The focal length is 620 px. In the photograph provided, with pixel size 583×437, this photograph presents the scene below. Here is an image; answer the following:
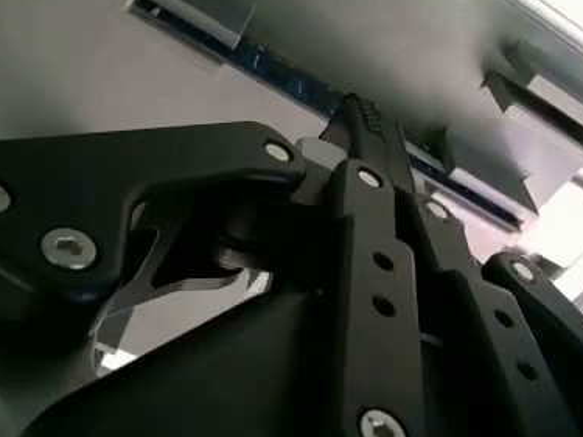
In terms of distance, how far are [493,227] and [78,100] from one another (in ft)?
0.473

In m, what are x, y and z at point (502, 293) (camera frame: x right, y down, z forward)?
(0.036, 0.013, 0.105)

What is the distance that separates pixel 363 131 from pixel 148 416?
0.099 m

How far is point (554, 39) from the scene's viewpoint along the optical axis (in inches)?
7.31

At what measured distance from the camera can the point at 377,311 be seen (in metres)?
0.085

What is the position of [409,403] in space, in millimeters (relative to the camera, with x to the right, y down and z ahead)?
(14, 21, 73)

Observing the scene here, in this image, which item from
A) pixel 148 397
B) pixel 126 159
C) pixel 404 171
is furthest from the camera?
pixel 404 171

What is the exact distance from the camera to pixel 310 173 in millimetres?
127

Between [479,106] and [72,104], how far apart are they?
137 mm

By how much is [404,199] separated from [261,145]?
3.3 cm

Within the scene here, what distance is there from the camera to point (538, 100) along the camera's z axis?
179 millimetres

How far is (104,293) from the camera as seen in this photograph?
0.076m

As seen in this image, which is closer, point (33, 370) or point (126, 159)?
point (33, 370)

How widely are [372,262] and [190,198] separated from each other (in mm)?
32

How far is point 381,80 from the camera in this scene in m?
0.196

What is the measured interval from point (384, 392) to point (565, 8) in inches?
6.24

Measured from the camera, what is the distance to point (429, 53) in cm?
19.0

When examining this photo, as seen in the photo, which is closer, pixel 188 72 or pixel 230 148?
pixel 230 148

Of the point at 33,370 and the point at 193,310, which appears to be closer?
the point at 33,370

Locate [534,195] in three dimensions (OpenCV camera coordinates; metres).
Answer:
(0.087, -0.008, 0.218)

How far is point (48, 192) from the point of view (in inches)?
3.31

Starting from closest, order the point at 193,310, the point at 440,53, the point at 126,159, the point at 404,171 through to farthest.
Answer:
the point at 126,159
the point at 404,171
the point at 440,53
the point at 193,310

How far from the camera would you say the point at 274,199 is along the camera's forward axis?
0.115m
